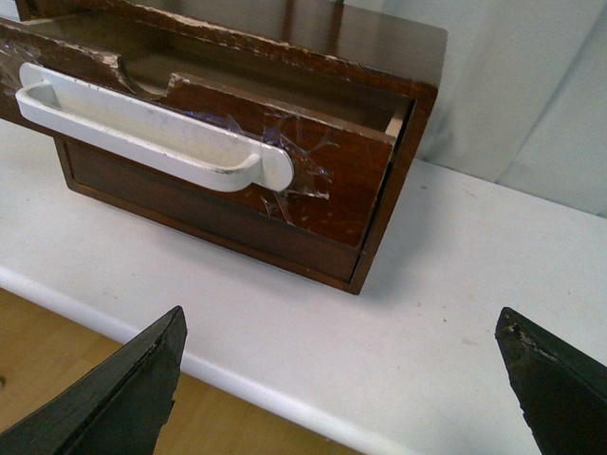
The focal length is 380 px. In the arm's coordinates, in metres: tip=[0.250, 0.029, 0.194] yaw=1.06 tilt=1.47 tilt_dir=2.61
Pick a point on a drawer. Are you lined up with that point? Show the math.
Drawer: pixel (332, 161)
Where the gripper would land if it went straight down: below the picture
Gap right in the picture ≈ 0.012 m
Gap up in the picture ≈ 0.134 m
Picture right, in the arm's axes = (cos(yaw), sin(yaw)) = (cos(1.06), sin(1.06)) = (0.489, 0.872)
Picture up, in the arm's axes = (-sin(yaw), cos(yaw)) = (-0.872, 0.489)
Move = gap right · picture right + gap up · picture up = 0.012 · (0.489, 0.872) + 0.134 · (-0.872, 0.489) = (-0.111, 0.076) m
New position = tip + move = (0.250, 0.029) + (-0.111, 0.076) = (0.139, 0.105) m
Length of the move = √((-0.111)² + 0.076²) = 0.135 m
Lined up (within 0.02 m)? 0.135 ≥ 0.02, so no
